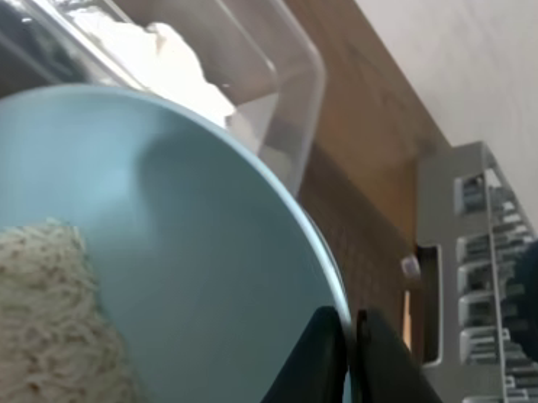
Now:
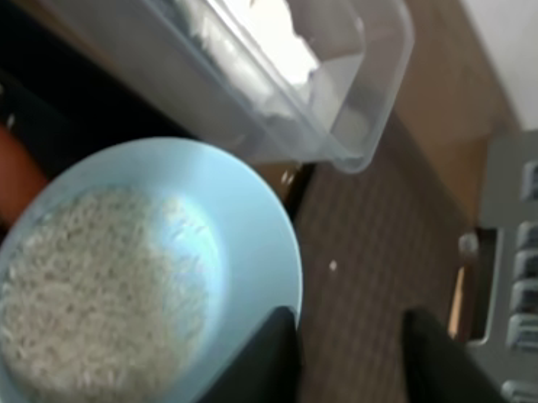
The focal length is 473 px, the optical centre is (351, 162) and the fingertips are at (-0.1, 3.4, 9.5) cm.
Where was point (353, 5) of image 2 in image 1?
[260, 46]
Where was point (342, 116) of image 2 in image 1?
[264, 155]
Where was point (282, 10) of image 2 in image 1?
[190, 59]
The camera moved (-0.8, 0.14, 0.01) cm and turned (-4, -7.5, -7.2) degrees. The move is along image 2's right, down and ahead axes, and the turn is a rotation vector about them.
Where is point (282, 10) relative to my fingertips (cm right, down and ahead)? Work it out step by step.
In image 1: (190, 59)
Lens distortion: small
With the camera's turn undone = (190, 59) rotated by (4, 7.5, 7.2) degrees = (270, 13)
Disparity in x = 270 - 282 = -12 px
Pixels from centre = 270 - 351 = -81 px
Depth = (focal length × move right - pixels from centre × move ahead) / disparity = (473 × (-0.8) - (-81) × 0.01) / (-12) = (-378.4 - (-0.81)) / (-12) = -377.59 / (-12) = 31.5 cm
Right of the camera = (x - centre x) × depth / focal length = (282 - 351) × 31.5 / 473 = -4.6 cm
Down from the camera = (y - centre y) × depth / focal length = (10 - 162) × 31.5 / 473 = -10.1 cm
Offset = (right, down, depth) - fingertips = (-4.6, -10.1, 31.5) - (-0.1, 3.4, 9.5) = (-4.5, -13.5, 22.0) cm
Between the fingers? no
